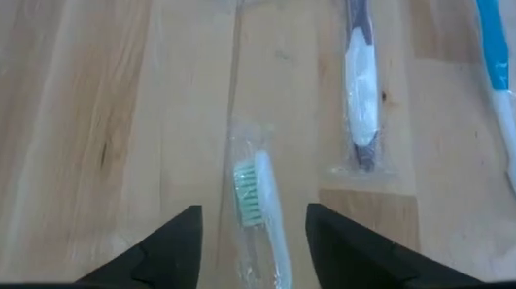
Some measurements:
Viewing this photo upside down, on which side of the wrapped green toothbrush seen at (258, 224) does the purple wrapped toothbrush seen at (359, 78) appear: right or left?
Left.

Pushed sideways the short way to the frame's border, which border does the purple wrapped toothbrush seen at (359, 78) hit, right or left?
Right.

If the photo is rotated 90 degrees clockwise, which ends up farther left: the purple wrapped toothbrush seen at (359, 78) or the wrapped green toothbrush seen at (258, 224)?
The wrapped green toothbrush.

